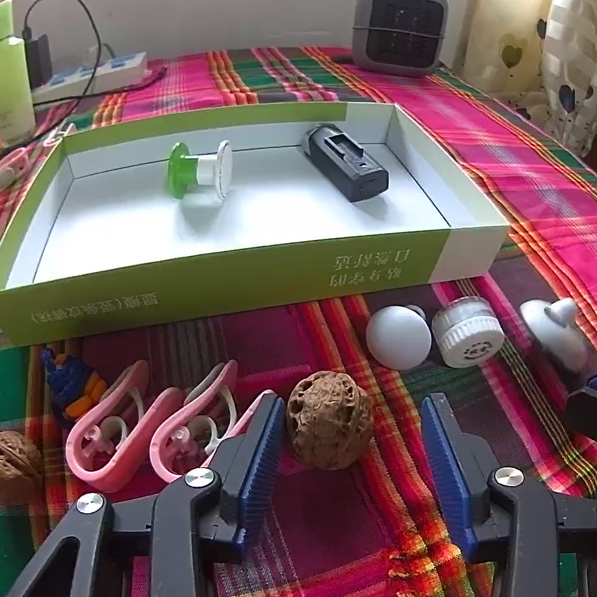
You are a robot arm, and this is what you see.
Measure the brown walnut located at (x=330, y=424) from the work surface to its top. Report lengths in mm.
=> approx. 25 mm
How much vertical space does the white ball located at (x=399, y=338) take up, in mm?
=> approx. 23 mm
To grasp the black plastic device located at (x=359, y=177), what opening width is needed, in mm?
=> approx. 28 mm
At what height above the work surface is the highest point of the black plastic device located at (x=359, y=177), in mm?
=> approx. 24 mm
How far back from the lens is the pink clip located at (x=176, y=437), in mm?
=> approx. 105 mm
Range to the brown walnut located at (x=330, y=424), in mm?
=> approx. 109 mm
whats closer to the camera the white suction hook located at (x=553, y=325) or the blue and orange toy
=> the blue and orange toy
